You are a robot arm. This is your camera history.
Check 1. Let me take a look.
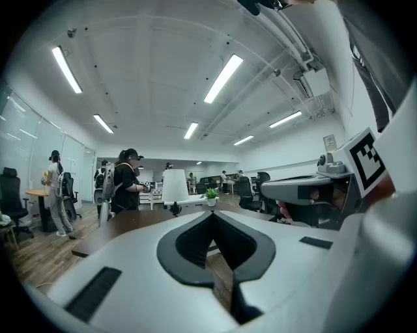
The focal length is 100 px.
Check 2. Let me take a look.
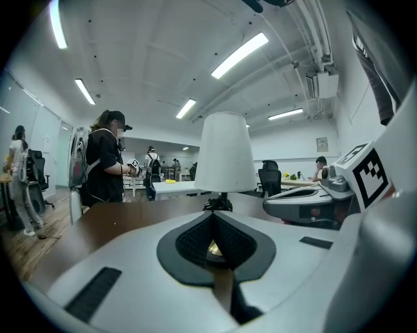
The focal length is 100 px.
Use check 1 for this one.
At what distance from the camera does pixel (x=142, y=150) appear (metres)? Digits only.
3.98
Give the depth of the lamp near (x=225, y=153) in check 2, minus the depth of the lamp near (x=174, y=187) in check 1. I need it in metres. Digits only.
-0.32
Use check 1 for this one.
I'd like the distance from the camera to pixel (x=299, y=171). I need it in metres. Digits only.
3.42
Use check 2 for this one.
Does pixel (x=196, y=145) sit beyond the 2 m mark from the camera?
Yep
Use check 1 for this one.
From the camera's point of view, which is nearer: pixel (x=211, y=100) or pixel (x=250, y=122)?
pixel (x=211, y=100)
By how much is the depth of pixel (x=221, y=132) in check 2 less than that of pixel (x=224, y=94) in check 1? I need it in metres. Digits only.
2.37
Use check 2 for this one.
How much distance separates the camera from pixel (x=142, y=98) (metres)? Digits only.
2.81
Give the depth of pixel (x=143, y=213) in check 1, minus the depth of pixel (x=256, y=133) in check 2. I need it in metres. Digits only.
-4.12
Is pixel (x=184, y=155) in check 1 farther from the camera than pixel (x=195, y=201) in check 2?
Yep
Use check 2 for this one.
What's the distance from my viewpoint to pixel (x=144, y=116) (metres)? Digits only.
3.39
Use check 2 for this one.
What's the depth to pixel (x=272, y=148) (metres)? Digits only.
4.31
